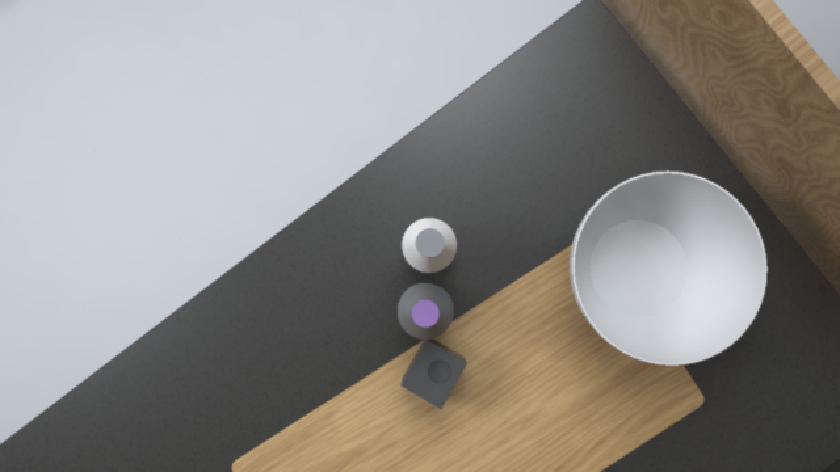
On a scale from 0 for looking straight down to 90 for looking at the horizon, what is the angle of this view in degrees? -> 3°
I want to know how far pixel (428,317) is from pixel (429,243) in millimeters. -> 95 mm
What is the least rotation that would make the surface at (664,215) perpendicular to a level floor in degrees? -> 38°
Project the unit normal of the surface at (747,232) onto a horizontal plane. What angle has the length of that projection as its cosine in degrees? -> 7°
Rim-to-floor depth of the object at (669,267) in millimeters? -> 107 mm
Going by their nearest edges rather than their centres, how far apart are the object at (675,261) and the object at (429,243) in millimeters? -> 136 mm
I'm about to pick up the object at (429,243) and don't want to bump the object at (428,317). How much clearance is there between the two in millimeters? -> 12 mm
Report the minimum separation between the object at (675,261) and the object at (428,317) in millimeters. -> 142 mm
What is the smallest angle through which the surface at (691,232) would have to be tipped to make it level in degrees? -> 53°
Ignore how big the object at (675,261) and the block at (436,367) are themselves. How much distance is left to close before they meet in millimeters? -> 151 mm
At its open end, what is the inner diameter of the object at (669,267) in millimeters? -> 220 mm
